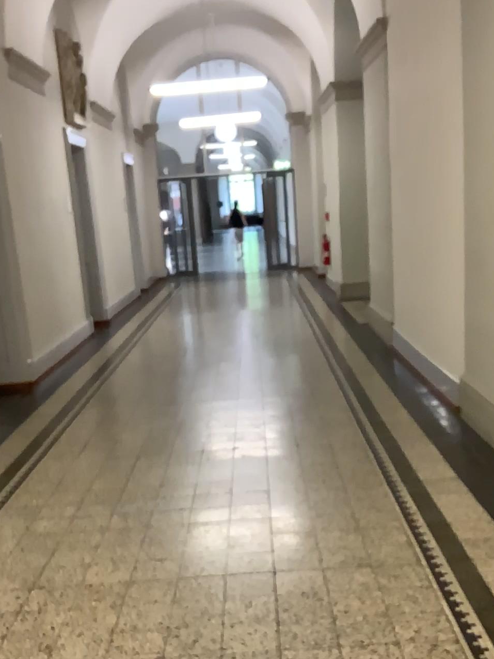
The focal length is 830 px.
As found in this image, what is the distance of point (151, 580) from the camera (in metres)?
3.34

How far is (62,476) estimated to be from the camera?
4784 mm

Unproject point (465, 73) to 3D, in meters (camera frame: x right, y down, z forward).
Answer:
(1.27, -1.48, 4.94)

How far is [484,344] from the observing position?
495 centimetres

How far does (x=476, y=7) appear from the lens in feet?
15.2

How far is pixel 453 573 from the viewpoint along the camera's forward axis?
3.23 meters

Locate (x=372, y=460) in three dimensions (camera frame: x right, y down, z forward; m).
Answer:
(0.72, 0.75, 4.69)

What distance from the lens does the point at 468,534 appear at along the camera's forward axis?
358cm

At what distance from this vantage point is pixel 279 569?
3373mm

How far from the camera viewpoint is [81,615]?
3072 mm

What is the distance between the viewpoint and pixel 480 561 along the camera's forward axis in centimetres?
330
